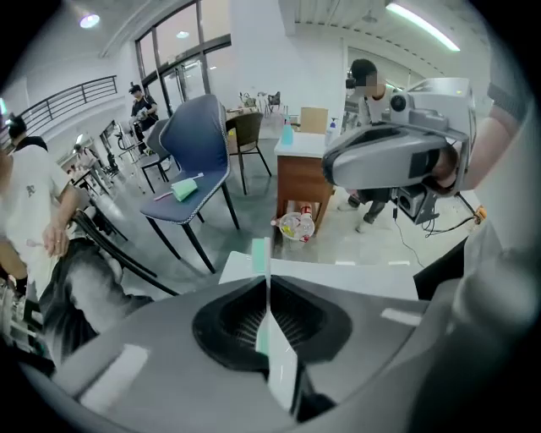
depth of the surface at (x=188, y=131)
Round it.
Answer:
around 55cm
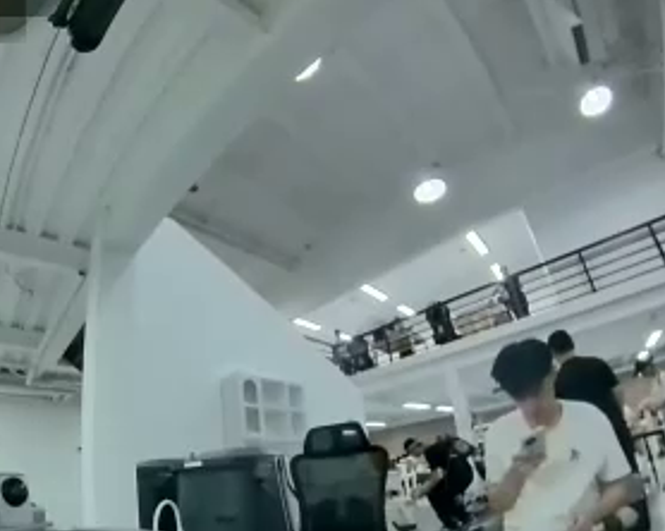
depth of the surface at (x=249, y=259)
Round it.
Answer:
around 781cm
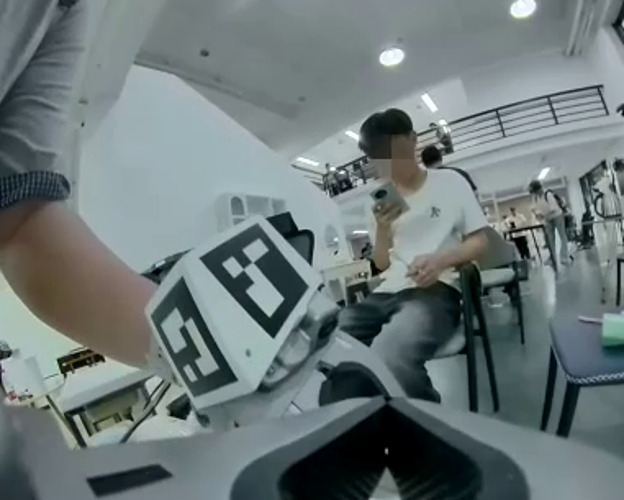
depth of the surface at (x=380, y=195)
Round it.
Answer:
around 78cm
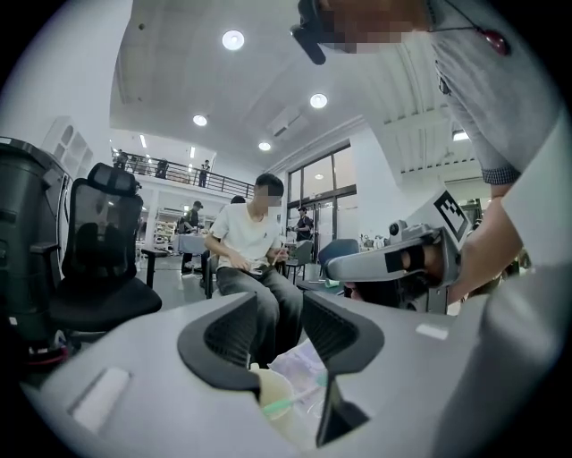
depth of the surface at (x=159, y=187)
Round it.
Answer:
around 396cm
